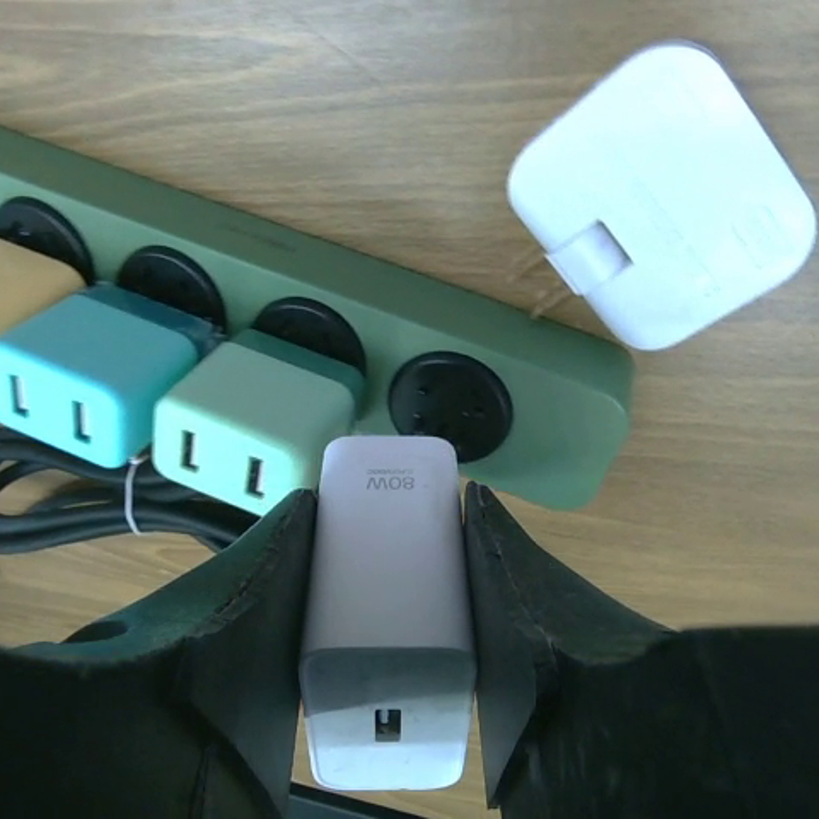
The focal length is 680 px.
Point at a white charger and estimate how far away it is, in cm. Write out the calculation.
Position in the image: (661, 200)
Edge pixels: (588, 94), (734, 309)
Apparent size = sqrt((734 - 588)^2 + (309 - 94)^2) = 260 px
True size: about 6.3 cm
Distance = focal length * true size / apparent size = 680 * 6.3 / 260 = 16.5 cm
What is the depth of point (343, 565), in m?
0.122
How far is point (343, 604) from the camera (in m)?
0.115
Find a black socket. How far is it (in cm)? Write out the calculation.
Position in the image: (449, 396)
Edge pixels: (396, 376), (508, 430)
Apparent size = sqrt((508 - 396)^2 + (430 - 376)^2) = 124 px
True size: about 3.5 cm
Distance = focal length * true size / apparent size = 680 * 3.5 / 124 = 19.2 cm
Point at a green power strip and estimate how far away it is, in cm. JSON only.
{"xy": [567, 376], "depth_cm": 18.1}
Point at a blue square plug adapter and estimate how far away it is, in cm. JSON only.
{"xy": [77, 376], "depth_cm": 16.0}
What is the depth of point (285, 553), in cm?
10.6
